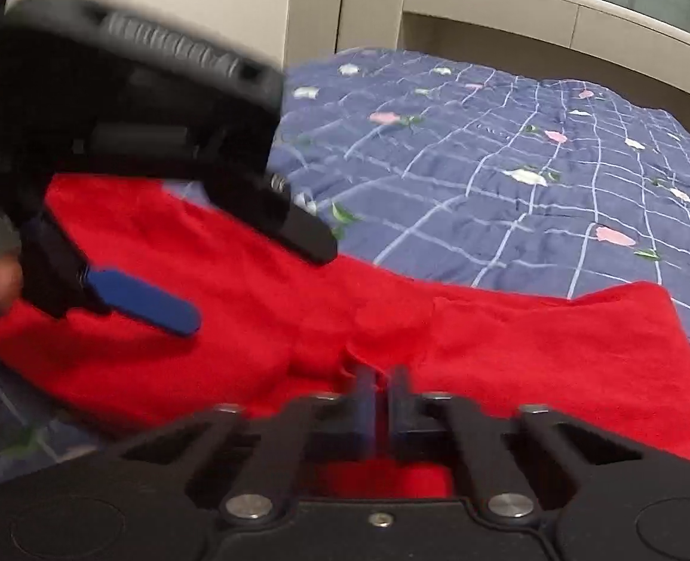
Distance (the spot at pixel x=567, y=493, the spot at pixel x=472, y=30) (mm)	1980
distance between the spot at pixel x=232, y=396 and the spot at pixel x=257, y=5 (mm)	1860
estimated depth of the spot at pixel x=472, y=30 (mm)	1630
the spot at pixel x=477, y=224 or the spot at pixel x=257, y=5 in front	spot at pixel x=477, y=224
